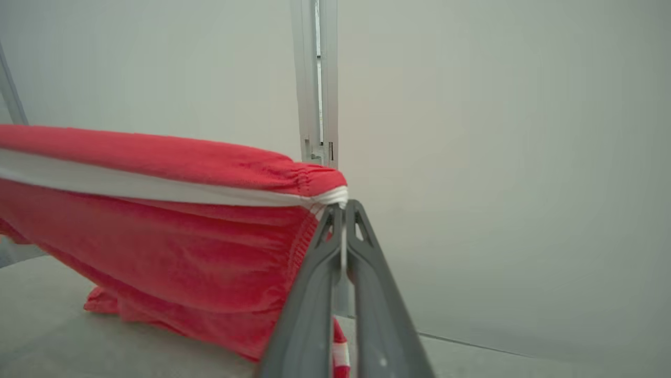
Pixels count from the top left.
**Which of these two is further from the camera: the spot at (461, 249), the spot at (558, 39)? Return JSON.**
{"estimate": "spot at (461, 249)"}

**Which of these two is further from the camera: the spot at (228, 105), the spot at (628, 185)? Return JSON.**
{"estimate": "spot at (228, 105)"}

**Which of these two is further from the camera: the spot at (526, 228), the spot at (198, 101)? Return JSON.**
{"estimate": "spot at (198, 101)"}

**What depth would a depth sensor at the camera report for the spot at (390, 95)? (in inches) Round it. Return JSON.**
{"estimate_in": 17}

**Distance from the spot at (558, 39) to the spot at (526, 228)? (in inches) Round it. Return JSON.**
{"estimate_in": 11}

